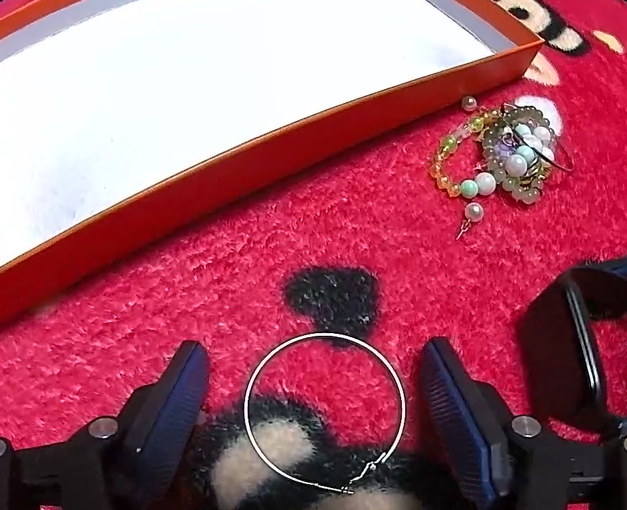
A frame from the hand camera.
depth to point (443, 342):
110 mm
range point (529, 467) to point (418, 181):
124 mm
distant one of point (418, 181), point (605, 120):
point (605, 120)
point (529, 467) compared to point (34, 36), nearer:
point (529, 467)
nearest pick (point (259, 25), point (86, 376)):
point (86, 376)
range point (86, 376) to point (34, 36):
219 mm
